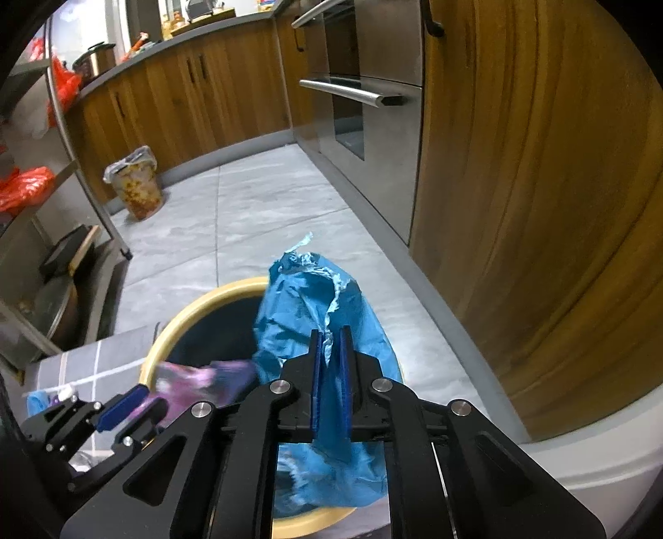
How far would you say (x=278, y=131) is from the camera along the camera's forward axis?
1199 mm

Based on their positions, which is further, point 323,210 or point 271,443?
point 323,210

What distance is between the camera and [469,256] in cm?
32.4

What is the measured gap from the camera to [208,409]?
63 millimetres

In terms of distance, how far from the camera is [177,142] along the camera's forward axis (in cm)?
100.9

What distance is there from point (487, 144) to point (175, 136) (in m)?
1.35

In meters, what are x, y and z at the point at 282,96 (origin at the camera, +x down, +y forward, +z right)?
(-0.910, 1.059, -0.254)

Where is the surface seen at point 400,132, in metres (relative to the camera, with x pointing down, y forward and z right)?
(-0.239, 0.372, 0.116)

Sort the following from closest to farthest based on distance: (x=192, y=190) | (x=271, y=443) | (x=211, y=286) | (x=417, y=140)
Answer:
(x=271, y=443) < (x=417, y=140) < (x=211, y=286) < (x=192, y=190)

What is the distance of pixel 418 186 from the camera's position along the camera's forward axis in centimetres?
38.8

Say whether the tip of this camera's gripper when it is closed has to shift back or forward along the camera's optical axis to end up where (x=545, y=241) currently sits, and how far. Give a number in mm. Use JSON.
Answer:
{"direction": "forward", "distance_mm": 61}

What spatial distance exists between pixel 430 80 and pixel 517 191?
0.615ft

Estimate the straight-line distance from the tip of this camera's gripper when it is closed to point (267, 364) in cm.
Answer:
5.7

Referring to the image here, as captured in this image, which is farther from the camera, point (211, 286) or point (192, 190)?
point (192, 190)

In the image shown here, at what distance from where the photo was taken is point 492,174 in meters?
0.23

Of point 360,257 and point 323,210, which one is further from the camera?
point 323,210

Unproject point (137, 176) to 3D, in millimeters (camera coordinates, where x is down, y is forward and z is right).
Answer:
(-430, 816, -854)

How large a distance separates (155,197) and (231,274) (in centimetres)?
73.1

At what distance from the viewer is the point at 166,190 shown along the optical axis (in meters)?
1.13

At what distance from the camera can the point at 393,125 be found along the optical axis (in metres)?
0.38

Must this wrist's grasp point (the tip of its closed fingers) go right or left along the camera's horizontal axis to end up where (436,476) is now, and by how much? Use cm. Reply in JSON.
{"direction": "right", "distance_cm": 2.3}

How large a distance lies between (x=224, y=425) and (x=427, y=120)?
0.39 m

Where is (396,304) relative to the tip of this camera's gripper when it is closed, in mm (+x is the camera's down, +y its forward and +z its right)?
(31, 425, 141)

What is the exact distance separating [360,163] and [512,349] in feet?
1.70

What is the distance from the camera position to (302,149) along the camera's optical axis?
3.939 ft

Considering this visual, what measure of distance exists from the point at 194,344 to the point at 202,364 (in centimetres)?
3.0

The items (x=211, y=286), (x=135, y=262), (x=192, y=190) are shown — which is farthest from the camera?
(x=192, y=190)
